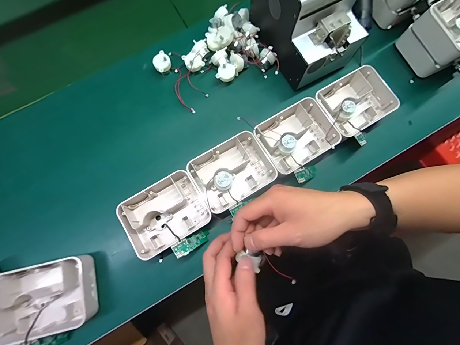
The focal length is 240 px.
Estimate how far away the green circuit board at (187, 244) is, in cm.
37.7
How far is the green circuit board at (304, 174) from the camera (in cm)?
40.5
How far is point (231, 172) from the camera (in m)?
0.385
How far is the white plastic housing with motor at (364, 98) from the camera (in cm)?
43.0
